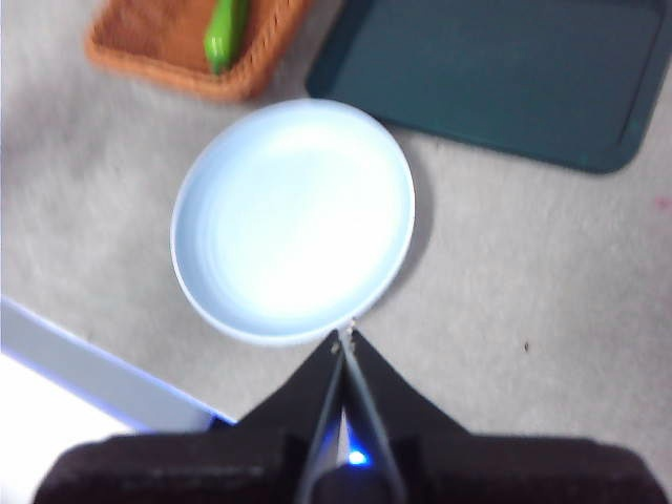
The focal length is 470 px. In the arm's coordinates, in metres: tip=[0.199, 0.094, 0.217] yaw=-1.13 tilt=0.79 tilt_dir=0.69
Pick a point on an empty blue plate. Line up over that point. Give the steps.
Empty blue plate: at (295, 215)
Spot straight below the gripper: (413, 401)
Gap right in the image ≈ -0.088 m
Gap up in the image ≈ 0.146 m
Image right, in the arm's axes = (cos(yaw), sin(yaw)) = (cos(-1.13), sin(-1.13)) = (0.427, -0.904)
Image up, in the arm's axes = (-sin(yaw), cos(yaw)) = (0.904, 0.427)
Move = gap right · image right + gap up · image up = -0.088 · (0.427, -0.904) + 0.146 · (0.904, 0.427) = (0.094, 0.142) m
New position = tip + move = (0.199, 0.094) + (0.094, 0.142) = (0.293, 0.236) m
Length of the move = √(0.094² + 0.142²) = 0.170 m
Already lined up (within 0.02 m)? 0.170 ≥ 0.02, so no
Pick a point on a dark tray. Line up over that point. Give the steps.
Dark tray: at (504, 74)
Spot straight below the gripper: (413, 401)
Gap right in the image ≈ 0.085 m
Gap up in the image ≈ 0.245 m
Image right, in the arm's axes = (cos(yaw), sin(yaw)) = (cos(-1.13), sin(-1.13)) = (0.427, -0.904)
Image up, in the arm's axes = (-sin(yaw), cos(yaw)) = (0.904, 0.427)
Move = gap right · image right + gap up · image up = 0.085 · (0.427, -0.904) + 0.245 · (0.904, 0.427) = (0.258, 0.028) m
New position = tip + move = (0.199, 0.094) + (0.258, 0.028) = (0.457, 0.122) m
Length of the move = √(0.258² + 0.028²) = 0.260 m
Already lined up (within 0.02 m)? 0.260 ≥ 0.02, so no
